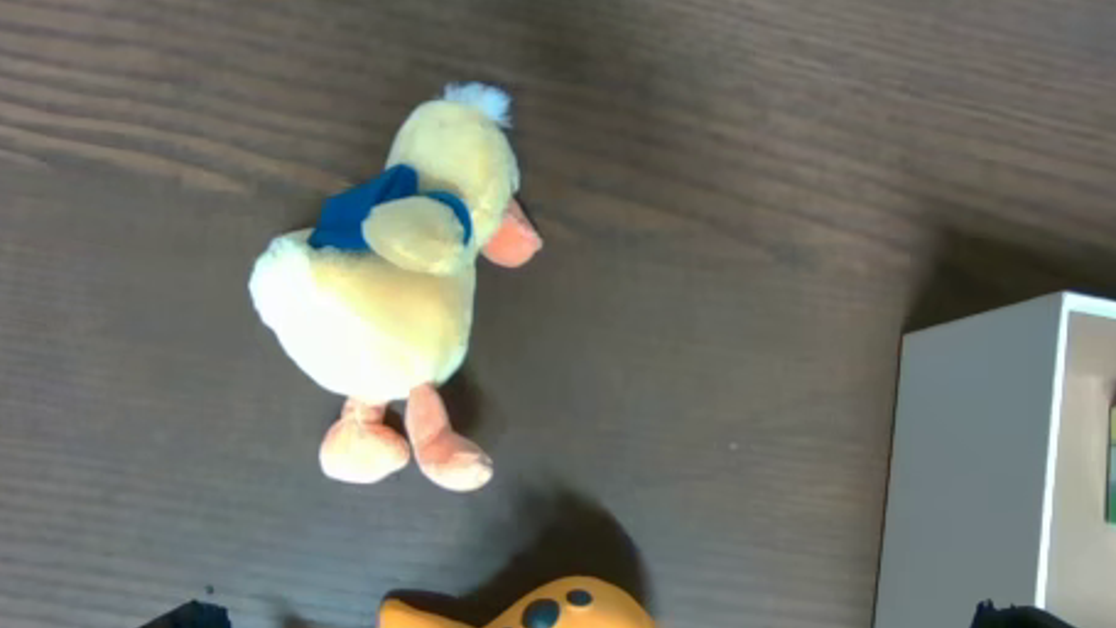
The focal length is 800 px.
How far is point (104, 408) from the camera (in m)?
0.301
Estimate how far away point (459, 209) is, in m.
0.267
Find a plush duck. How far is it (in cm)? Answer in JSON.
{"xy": [364, 280], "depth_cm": 26.2}
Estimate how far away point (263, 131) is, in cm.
32.3
